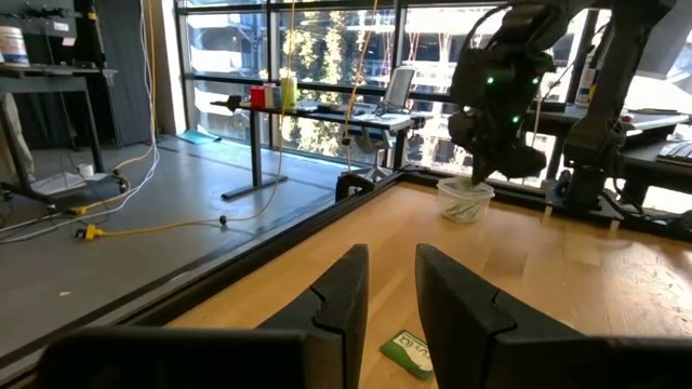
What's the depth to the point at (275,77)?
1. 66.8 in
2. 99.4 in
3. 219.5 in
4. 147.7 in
4
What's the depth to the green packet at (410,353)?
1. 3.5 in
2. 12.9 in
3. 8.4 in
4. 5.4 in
2
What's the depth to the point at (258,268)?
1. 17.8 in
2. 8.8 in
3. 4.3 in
1
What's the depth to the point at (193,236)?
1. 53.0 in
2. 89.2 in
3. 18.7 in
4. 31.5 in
2
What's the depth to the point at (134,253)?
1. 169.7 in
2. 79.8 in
2
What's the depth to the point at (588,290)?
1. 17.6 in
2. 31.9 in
1
